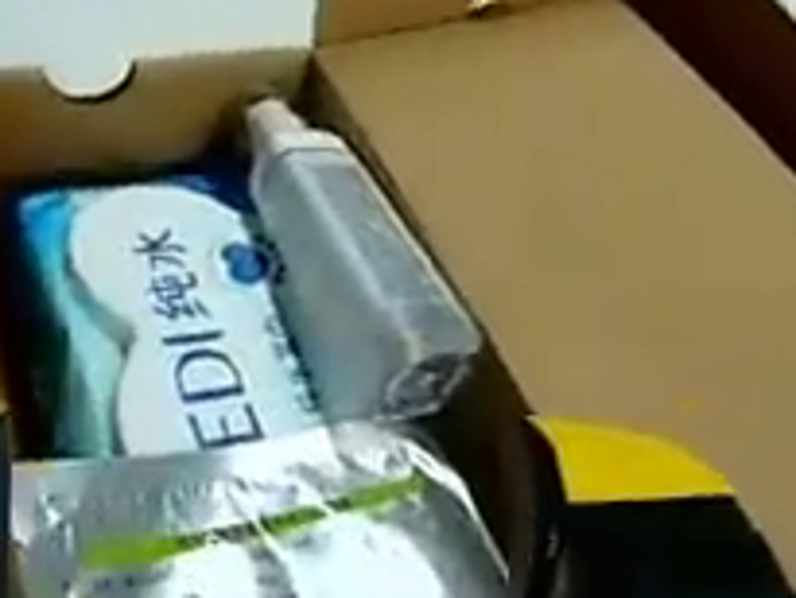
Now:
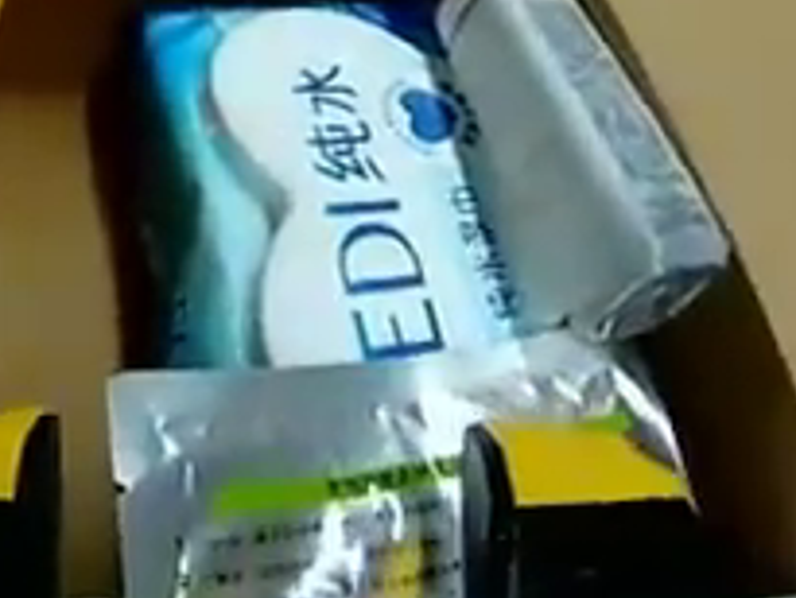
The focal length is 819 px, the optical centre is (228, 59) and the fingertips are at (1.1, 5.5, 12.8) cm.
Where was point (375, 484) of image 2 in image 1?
[214, 538]
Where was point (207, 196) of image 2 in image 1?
[72, 335]
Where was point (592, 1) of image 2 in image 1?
[370, 158]
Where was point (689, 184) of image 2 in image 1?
[445, 294]
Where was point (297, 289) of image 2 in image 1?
[144, 401]
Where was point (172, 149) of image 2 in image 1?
[44, 301]
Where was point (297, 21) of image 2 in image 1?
[135, 196]
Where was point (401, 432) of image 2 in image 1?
[232, 500]
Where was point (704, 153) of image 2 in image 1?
[461, 268]
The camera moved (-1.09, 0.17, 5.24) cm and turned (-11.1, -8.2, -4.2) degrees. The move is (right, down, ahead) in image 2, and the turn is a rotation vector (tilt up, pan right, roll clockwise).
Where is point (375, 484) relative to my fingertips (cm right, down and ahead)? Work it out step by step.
Same point in image 1: (214, 538)
Lens distortion: too large to triangulate
Estimated depth ≈ 12.6 cm
Right of the camera ≈ 2.5 cm
Down from the camera ≈ 7.4 cm
From the fingertips = (right, down, depth) - fingertips = (2.5, 7.4, 12.6) - (1.1, 5.5, 12.8) = (1.4, 1.9, -0.2) cm
Between the fingers? no
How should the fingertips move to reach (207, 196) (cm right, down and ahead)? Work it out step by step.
Same point in image 1: (72, 335)
Lens distortion: too large to triangulate
Estimated depth ≈ 17.5 cm
Right of the camera = (x - centre x) · depth / focal length = (207 - 228) · 17.5 / 819 = -0.4 cm
Down from the camera = (y - centre y) · depth / focal length = (196 - 59) · 17.5 / 819 = 2.9 cm
From the fingertips = (right, down, depth) - fingertips = (-0.4, 2.9, 17.5) - (1.1, 5.5, 12.8) = (-1.5, -2.6, 4.7) cm
Between the fingers? no
